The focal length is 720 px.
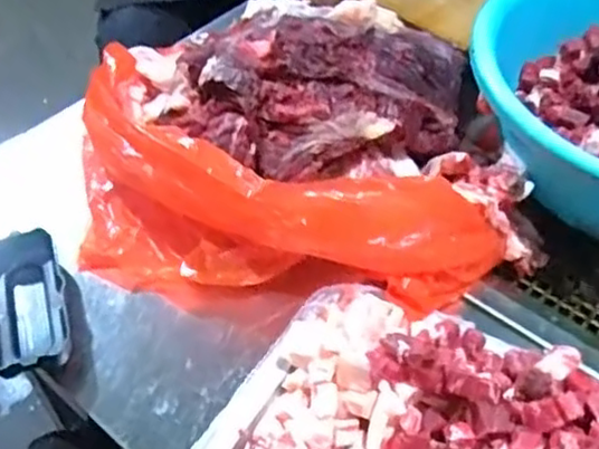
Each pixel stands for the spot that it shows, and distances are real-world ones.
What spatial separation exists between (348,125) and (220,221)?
0.357 feet

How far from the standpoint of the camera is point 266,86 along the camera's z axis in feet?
1.676

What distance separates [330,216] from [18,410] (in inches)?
31.22

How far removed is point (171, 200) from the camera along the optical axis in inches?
19.40

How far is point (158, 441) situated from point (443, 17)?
456 mm

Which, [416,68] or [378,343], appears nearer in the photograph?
[378,343]

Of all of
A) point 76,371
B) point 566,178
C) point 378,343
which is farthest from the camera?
point 566,178

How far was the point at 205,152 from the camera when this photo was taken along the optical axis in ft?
1.525

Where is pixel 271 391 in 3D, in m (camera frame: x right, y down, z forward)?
(-0.017, 0.101, 0.434)

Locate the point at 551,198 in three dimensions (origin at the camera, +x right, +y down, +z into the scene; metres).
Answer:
(0.186, -0.019, 0.536)

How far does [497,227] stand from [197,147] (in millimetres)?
213

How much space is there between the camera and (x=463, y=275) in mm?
497

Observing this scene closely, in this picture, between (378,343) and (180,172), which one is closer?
(378,343)

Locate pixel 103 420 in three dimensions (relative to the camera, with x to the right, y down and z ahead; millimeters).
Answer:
(-120, 120, 439)

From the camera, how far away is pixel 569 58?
62.1 centimetres

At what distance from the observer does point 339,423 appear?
0.413m

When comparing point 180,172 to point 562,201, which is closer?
point 180,172

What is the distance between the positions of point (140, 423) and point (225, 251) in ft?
0.419

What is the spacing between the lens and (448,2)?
68.3 cm

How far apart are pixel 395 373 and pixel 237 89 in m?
0.230

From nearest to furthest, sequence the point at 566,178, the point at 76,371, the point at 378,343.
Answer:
the point at 378,343 → the point at 76,371 → the point at 566,178

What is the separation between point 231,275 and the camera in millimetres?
494

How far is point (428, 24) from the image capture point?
0.671 meters
